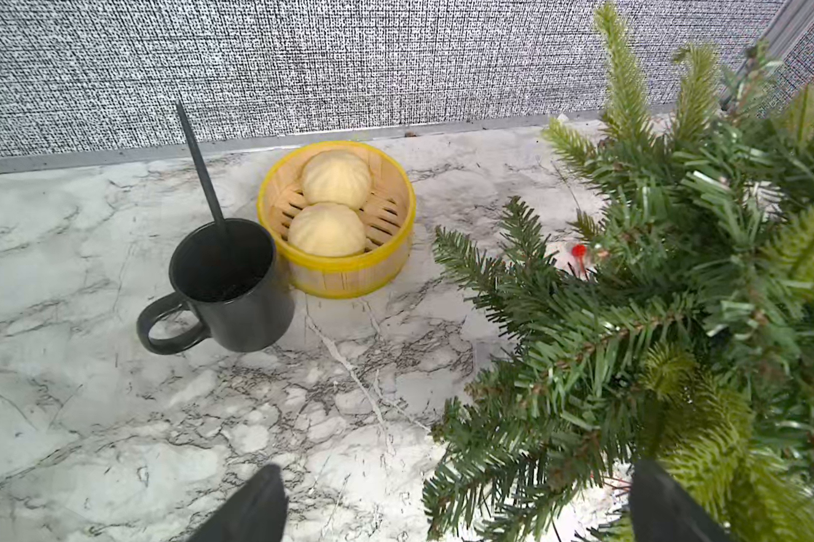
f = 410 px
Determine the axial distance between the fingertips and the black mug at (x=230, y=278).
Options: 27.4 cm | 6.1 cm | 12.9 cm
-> 27.4 cm
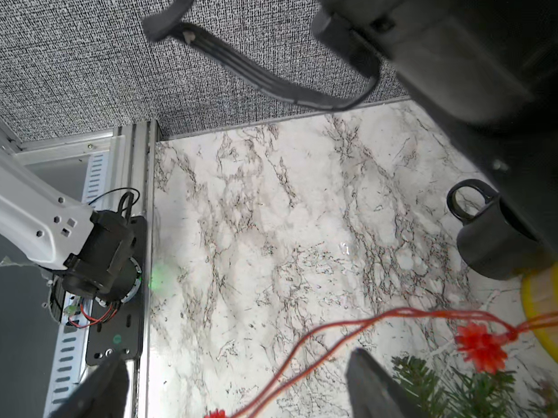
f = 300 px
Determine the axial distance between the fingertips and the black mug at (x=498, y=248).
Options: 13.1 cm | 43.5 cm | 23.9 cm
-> 23.9 cm
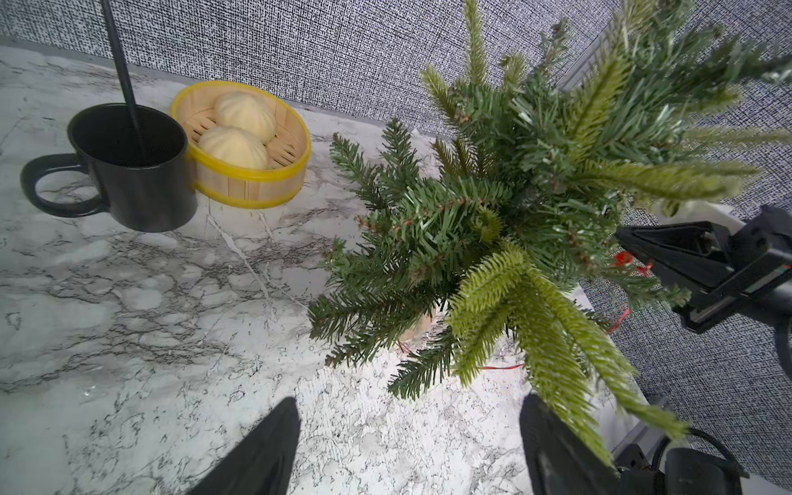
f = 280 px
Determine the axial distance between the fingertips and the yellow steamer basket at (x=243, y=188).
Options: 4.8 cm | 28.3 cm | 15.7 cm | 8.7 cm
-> 28.3 cm
